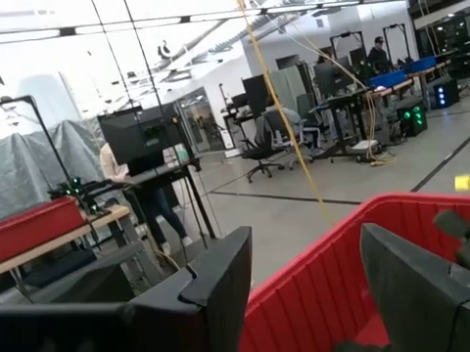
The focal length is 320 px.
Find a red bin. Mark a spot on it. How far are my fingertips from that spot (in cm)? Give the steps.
Where the fingertips would meet: pixel (304, 235), depth: about 11.0 cm
Red bin: pixel (49, 220), depth: about 207.4 cm
Forward = object depth - fingertip depth = 207.4 - 11.0 = 196.4 cm
Right of the fingertips: about -149.9 cm
Down from the fingertips: about 25.1 cm
Distance = sqrt(forward^2 + right^2 + down^2) = sqrt(196.4^2 + (-149.9)^2 + 25.1^2) = 248.3 cm
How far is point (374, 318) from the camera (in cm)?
58.9
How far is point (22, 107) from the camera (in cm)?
277.8
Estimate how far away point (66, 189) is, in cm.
242.4
